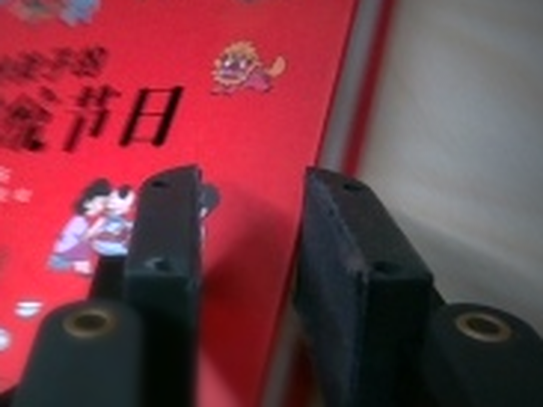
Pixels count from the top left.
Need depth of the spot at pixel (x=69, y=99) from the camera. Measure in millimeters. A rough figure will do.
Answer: approx. 158 mm
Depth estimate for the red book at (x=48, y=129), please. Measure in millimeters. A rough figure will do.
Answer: approx. 155 mm
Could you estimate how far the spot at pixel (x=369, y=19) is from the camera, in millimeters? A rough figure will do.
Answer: approx. 147 mm
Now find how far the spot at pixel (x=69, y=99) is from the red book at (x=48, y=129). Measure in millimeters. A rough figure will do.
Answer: approx. 9 mm
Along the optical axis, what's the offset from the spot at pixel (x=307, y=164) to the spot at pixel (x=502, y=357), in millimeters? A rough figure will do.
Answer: approx. -41 mm
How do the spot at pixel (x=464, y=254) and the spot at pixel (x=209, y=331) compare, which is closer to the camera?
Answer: the spot at pixel (x=209, y=331)
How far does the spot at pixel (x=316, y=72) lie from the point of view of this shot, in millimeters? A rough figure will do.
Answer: approx. 121 mm
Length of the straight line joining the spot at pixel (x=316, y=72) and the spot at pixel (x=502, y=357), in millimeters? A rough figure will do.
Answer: approx. 69 mm
